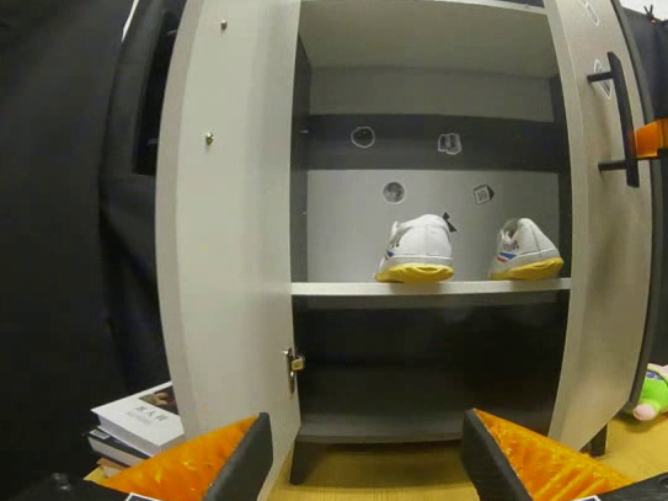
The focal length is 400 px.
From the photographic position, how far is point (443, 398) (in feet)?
1.769

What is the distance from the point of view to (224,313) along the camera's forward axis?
27.8 centimetres

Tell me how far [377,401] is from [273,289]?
275 millimetres

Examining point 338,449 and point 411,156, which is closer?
point 338,449

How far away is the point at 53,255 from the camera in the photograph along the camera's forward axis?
729mm

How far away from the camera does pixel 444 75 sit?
2.252 ft

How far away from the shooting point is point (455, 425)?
0.453 metres

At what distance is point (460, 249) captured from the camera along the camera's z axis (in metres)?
0.728

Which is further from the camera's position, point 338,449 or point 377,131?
point 377,131

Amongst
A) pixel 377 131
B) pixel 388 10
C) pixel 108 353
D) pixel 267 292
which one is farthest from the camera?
pixel 108 353

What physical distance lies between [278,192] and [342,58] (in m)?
0.418

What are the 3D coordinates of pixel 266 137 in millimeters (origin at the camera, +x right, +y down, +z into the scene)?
(-72, -131, 385)

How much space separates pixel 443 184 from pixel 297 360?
18.10 inches

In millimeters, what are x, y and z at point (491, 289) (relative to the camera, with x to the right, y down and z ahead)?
(191, 55, 450)

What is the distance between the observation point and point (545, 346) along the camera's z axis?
70.0 cm

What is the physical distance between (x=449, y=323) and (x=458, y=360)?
84 mm

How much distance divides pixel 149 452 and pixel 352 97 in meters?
0.775

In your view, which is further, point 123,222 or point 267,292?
point 123,222

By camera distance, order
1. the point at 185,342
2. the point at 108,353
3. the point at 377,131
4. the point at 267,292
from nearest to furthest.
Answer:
the point at 185,342 < the point at 267,292 < the point at 377,131 < the point at 108,353

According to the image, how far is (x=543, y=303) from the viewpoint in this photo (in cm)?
69.4

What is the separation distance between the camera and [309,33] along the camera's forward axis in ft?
1.884

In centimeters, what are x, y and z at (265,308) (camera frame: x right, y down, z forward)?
(-6.9, 6.5, 38.2)

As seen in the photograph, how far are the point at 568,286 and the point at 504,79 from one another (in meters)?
0.512
